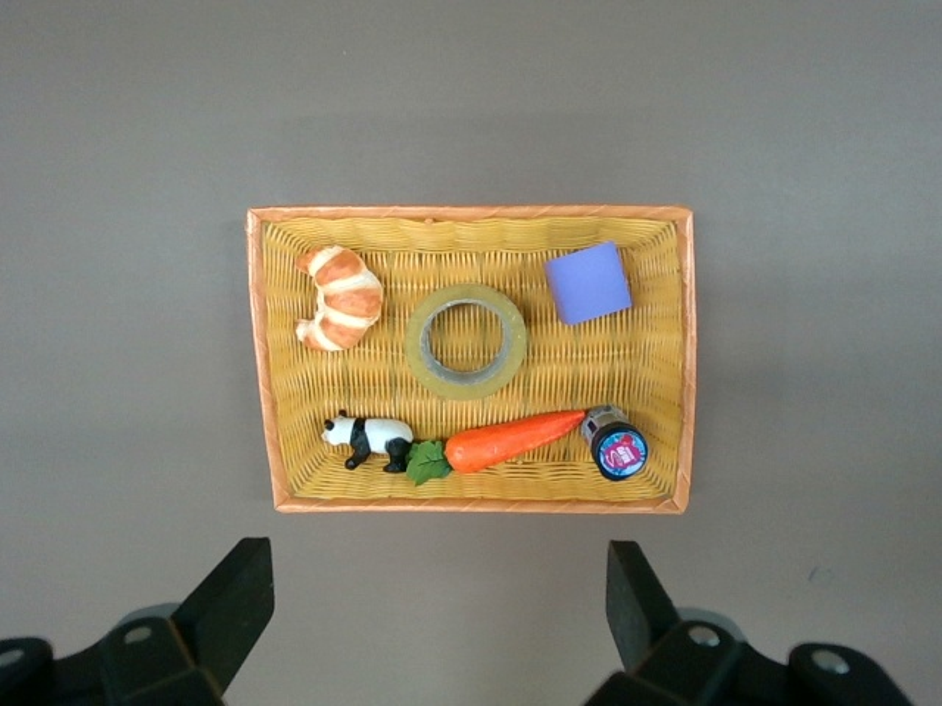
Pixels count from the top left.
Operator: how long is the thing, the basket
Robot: 39.9 cm.
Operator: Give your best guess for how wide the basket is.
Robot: 27.7 cm.
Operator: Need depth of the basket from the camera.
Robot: 57.4 cm.
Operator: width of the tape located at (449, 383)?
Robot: 11.2 cm.
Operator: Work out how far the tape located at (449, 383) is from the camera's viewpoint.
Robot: 53.8 cm.
